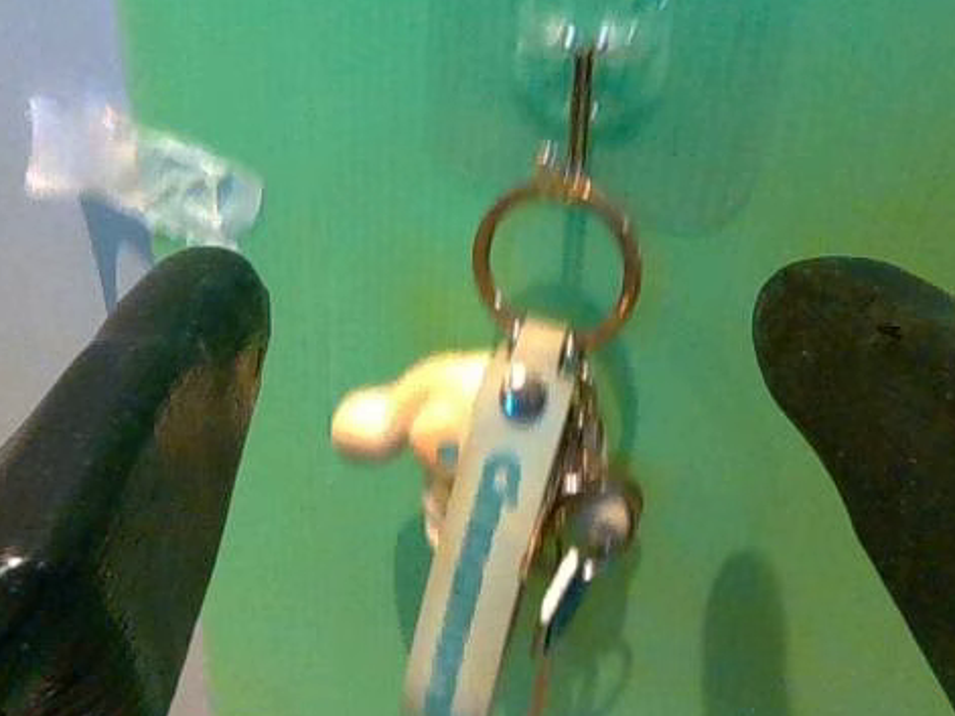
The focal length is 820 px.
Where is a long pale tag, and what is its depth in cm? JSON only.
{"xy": [524, 400], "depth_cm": 12.8}
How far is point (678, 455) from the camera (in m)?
0.158
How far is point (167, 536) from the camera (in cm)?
6.9
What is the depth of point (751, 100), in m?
0.130
